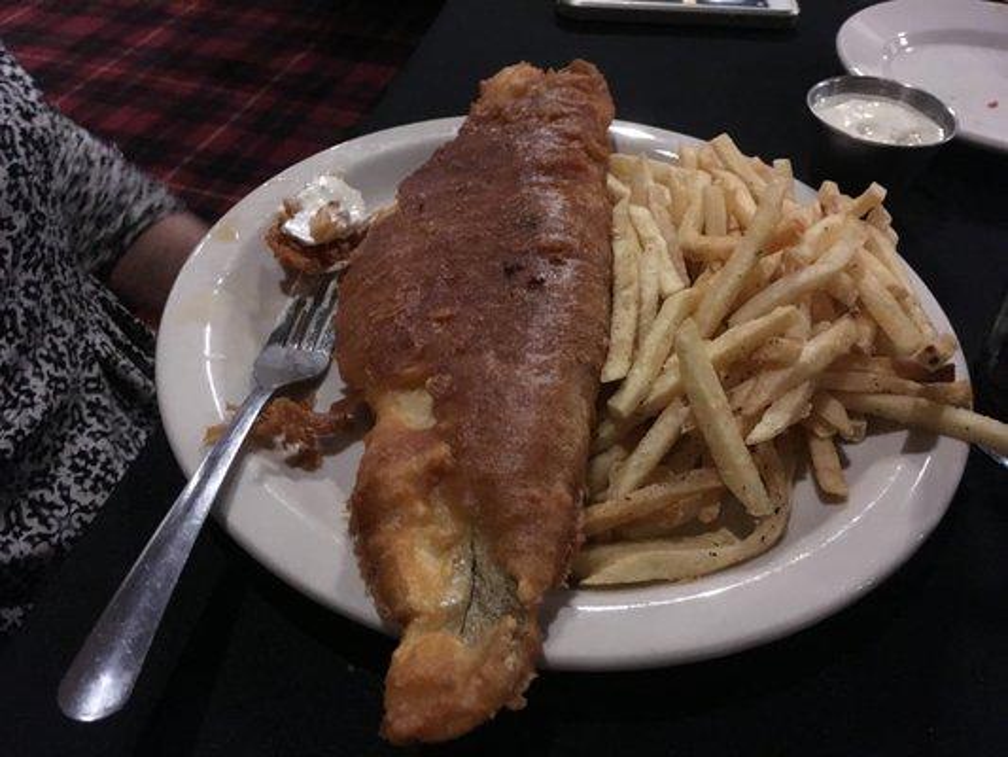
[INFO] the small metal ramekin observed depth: 0.628 m.
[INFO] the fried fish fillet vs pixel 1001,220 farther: Pixel 1001,220.
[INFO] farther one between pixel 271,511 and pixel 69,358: Pixel 69,358.
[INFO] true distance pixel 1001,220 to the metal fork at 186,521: 0.420 m.
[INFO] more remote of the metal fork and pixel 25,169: Pixel 25,169.
